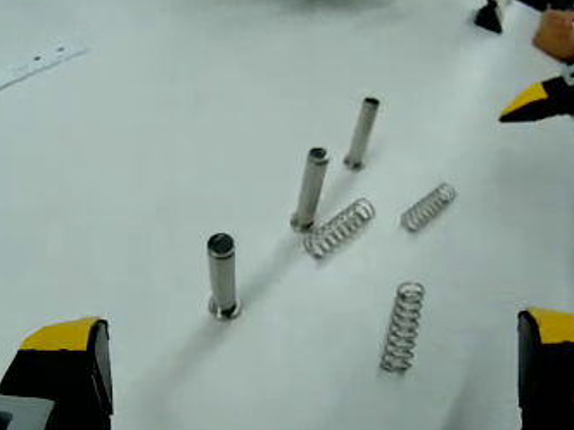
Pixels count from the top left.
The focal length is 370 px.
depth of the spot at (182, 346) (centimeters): 17.5
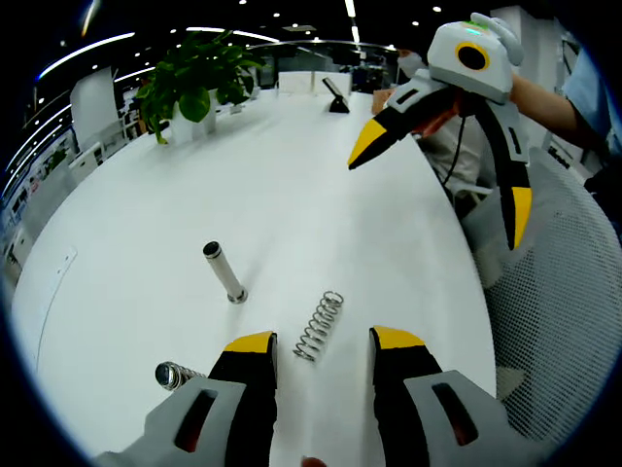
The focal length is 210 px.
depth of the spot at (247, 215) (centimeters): 22.4
